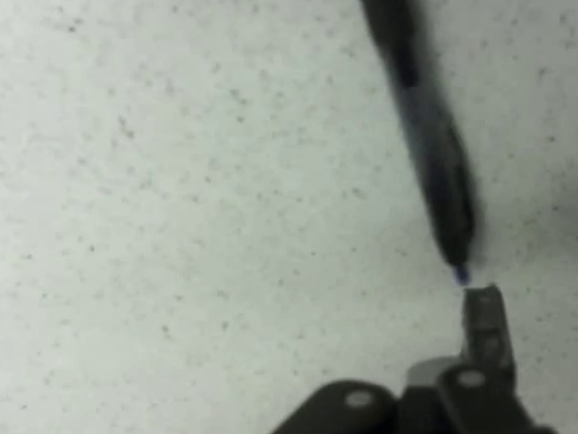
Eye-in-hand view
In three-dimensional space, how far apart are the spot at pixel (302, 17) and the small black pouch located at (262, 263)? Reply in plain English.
I don't see the small black pouch anywhere in the frame.

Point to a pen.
(407, 69)

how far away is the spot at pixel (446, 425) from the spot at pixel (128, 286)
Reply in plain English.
The Euclidean distance from the spot at pixel (128, 286) to the spot at pixel (446, 425) measures 0.171 metres.

